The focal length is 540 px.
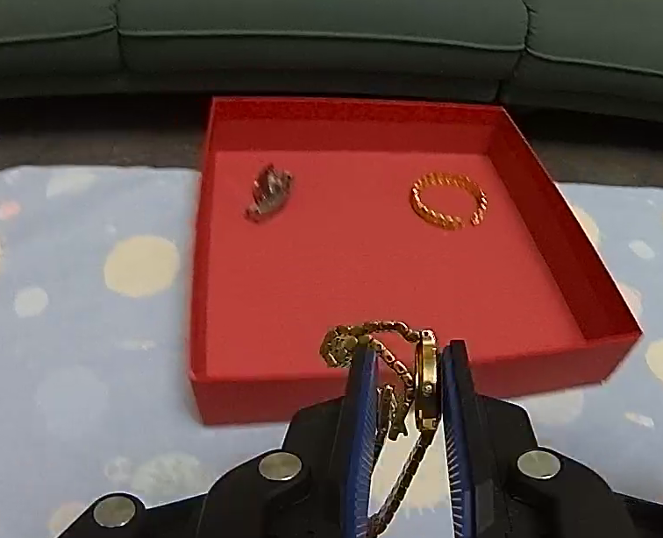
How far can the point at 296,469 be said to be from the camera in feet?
0.251

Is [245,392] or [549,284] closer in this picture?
[245,392]

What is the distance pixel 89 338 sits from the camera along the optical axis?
298mm

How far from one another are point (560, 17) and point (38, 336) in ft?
3.120

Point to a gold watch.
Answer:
(425,385)

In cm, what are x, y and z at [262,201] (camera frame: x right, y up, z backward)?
(-4.8, 4.7, -37.6)

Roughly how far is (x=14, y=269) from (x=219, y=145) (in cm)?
18.7

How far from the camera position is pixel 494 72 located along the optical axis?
2.983 ft

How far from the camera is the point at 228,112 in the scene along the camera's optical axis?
39.8 centimetres

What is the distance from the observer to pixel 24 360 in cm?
28.1

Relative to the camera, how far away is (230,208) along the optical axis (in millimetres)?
381

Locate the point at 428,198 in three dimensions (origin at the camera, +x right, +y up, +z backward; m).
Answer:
(0.074, 0.054, -0.408)

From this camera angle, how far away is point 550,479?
68 mm

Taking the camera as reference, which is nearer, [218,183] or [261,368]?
[261,368]

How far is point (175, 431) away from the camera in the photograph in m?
0.267

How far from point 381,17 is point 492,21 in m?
0.200

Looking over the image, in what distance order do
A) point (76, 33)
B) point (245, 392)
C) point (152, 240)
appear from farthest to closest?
point (76, 33), point (152, 240), point (245, 392)

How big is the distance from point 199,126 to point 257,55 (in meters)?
0.328
